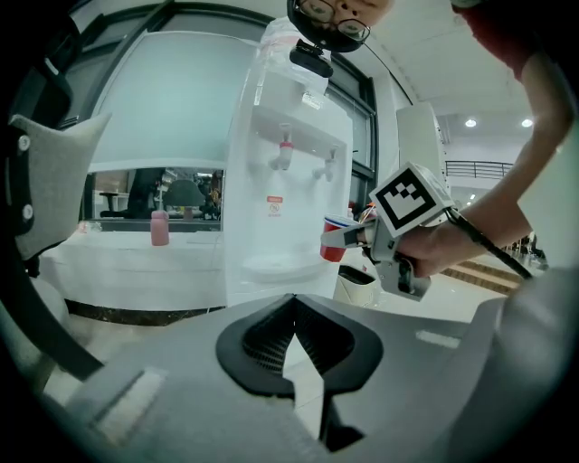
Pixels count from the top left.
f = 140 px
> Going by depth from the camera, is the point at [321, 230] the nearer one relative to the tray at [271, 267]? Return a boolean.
False
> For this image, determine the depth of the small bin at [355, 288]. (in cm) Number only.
60.0
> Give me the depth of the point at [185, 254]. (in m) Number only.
0.505
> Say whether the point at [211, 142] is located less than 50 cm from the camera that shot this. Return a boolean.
False
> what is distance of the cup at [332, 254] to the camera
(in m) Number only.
0.246
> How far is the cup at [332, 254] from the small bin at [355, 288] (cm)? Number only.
49.3
